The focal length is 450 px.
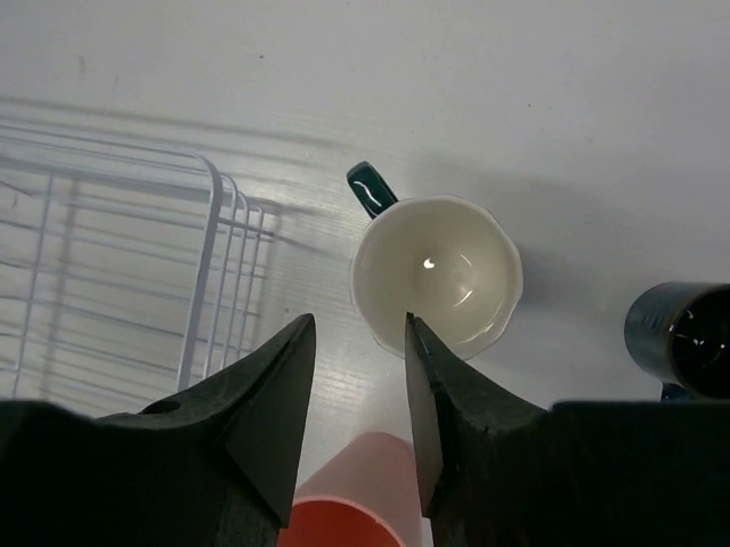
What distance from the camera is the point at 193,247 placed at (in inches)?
14.48

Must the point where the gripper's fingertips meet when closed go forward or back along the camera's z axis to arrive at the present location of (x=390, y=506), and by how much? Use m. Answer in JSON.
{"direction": "forward", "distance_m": 0.074}

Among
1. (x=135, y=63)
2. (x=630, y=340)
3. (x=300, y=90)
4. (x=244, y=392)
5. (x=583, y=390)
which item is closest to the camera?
(x=244, y=392)

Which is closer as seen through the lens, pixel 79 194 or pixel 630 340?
pixel 630 340

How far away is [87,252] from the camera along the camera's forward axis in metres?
0.387

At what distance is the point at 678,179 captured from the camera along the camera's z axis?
299mm

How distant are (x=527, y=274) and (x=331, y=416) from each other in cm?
18.1

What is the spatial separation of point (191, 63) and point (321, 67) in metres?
0.114

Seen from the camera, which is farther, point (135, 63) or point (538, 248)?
point (135, 63)

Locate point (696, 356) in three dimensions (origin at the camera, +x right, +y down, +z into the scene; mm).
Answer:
(207, 55, 285)

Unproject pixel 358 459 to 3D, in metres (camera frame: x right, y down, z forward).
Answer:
(-0.009, 0.115, 0.271)

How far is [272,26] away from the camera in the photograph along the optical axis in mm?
355

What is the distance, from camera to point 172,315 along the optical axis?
371 millimetres

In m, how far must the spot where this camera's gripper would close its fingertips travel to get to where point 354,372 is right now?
0.201

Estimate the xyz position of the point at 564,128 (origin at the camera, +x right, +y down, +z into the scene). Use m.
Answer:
(0.134, -0.100, 0.313)

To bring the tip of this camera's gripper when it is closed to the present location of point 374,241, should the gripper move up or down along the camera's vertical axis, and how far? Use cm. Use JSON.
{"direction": "up", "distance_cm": 3.4}

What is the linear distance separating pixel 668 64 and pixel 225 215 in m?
0.341

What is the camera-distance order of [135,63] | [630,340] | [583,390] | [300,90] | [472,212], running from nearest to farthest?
[472,212]
[630,340]
[583,390]
[300,90]
[135,63]

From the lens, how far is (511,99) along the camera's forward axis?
320 millimetres

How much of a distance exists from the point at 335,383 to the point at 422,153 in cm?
18.6

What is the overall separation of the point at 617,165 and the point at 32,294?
49.1 cm

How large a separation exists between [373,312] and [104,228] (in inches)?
11.26

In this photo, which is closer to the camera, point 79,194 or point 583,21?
point 583,21

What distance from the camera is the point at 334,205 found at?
345 mm

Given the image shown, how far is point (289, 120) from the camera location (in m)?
0.352

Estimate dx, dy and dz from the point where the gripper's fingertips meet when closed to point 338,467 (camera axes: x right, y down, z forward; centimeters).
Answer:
(-1.5, 9.5, 10.7)

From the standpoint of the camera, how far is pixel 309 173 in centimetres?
34.8
